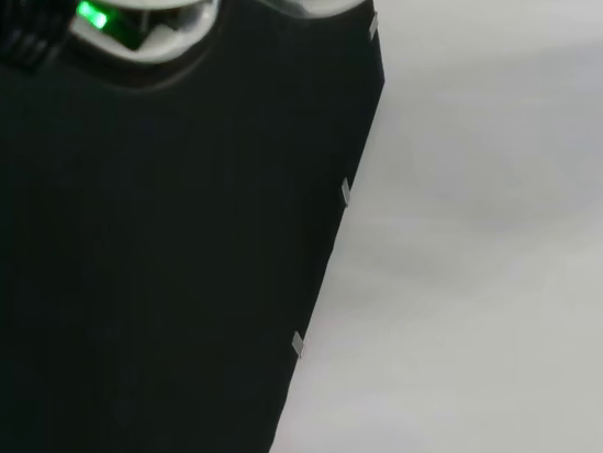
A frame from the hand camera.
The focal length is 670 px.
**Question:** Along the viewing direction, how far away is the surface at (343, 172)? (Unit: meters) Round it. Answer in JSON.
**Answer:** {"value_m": 0.95}

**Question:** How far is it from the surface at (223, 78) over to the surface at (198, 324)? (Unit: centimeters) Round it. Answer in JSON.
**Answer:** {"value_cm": 22}

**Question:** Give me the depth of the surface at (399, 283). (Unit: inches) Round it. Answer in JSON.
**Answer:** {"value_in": 34}

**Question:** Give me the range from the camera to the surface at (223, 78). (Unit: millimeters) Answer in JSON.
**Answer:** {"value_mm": 596}

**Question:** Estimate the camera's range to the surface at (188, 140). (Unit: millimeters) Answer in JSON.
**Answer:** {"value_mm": 550}

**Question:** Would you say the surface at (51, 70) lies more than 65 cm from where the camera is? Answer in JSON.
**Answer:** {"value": false}

